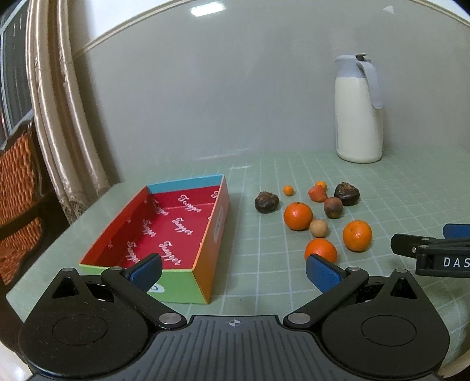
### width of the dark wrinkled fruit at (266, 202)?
40 millimetres

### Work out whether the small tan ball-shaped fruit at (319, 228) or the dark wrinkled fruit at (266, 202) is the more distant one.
the dark wrinkled fruit

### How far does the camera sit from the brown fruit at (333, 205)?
302 millimetres

